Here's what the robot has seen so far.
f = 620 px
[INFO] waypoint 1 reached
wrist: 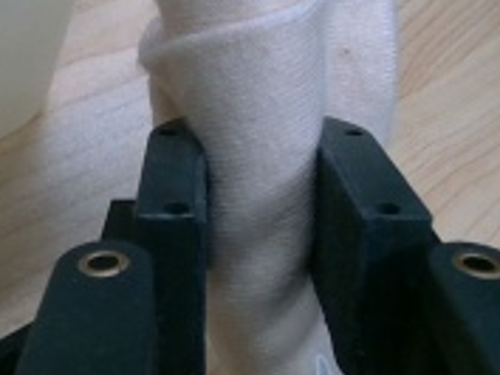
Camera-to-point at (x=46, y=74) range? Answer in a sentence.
I'd say 15.2 cm.
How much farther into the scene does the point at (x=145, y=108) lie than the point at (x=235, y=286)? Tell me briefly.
Looks like 9.6 cm.
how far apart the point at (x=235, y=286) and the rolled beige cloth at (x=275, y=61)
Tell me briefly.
Around 3.4 cm, point to point.
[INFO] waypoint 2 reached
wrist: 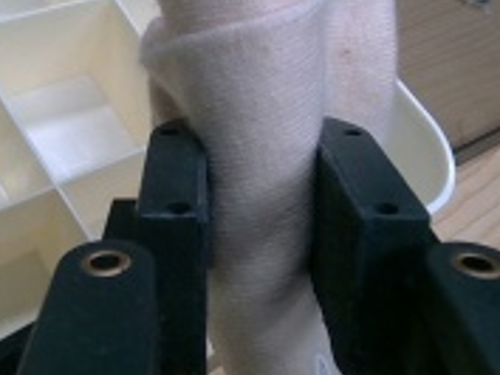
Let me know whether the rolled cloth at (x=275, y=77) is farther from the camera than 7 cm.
yes
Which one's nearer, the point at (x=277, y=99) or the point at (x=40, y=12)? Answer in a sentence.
It's the point at (x=277, y=99).
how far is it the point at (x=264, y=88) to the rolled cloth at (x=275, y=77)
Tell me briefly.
About 0.2 cm apart.
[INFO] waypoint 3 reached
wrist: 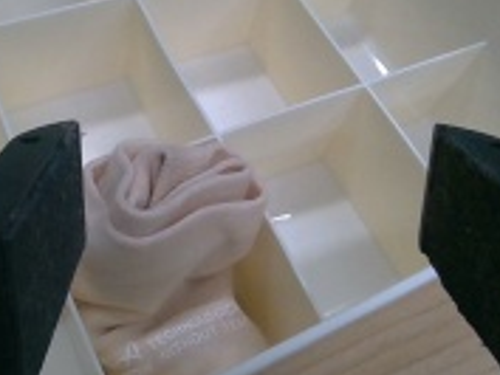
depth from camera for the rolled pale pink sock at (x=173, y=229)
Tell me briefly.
15.1 cm from the camera.
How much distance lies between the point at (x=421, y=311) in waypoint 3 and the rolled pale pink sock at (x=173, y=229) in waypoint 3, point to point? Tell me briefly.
About 11.8 cm, straight-line.
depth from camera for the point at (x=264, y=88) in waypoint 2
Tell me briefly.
Maybe 8.7 cm.
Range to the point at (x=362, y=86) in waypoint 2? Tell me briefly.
Approximately 11.2 cm.
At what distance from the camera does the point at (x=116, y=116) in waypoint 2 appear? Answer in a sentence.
The depth is 25.2 cm.
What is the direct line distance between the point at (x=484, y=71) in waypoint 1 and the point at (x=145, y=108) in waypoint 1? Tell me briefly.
approx 14.8 cm
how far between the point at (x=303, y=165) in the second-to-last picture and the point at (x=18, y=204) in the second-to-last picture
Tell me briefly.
Approximately 10.7 cm.
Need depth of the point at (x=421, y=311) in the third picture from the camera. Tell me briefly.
23.1 cm from the camera.
